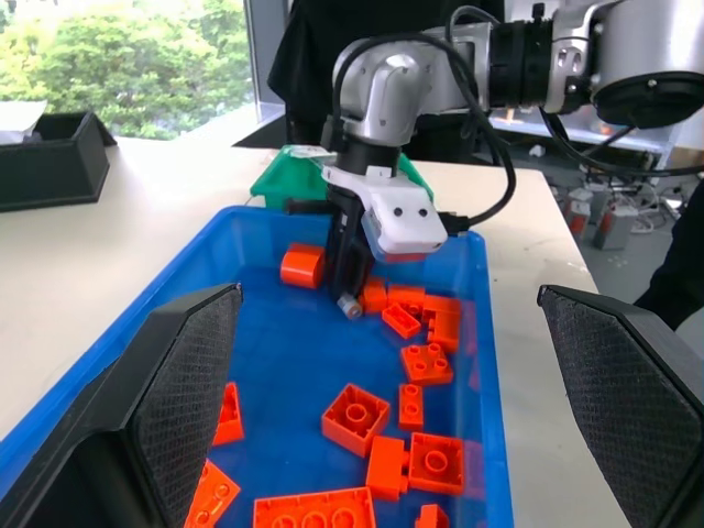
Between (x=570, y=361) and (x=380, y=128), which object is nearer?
(x=570, y=361)

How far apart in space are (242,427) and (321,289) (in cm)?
14.4

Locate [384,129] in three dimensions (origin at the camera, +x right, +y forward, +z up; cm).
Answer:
(2.2, 30.3, 9.6)

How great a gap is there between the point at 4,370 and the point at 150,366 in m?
0.334

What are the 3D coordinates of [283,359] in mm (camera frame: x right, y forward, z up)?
(-50, 311, -67)

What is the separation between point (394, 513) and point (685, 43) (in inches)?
12.56

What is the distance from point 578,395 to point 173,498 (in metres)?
0.076

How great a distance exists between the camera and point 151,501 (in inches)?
2.42

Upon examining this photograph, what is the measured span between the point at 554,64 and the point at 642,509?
30.2 centimetres

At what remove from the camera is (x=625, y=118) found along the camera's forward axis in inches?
11.64

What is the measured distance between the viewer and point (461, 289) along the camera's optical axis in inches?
14.13

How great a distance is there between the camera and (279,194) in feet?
1.408

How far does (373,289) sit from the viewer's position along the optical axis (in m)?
0.358

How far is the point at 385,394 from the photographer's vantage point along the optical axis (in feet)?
0.941

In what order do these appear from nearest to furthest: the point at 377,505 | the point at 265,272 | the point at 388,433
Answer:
the point at 377,505, the point at 388,433, the point at 265,272

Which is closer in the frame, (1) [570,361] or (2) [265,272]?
(1) [570,361]

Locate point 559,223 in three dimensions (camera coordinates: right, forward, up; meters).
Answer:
(0.246, 0.516, 0.051)

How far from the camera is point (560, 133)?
1.087ft

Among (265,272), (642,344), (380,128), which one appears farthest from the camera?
(265,272)

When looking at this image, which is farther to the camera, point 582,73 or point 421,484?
point 582,73

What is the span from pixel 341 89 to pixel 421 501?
27.1cm

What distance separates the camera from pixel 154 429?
0.061 m

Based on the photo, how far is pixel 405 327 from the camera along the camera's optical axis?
33.0 centimetres
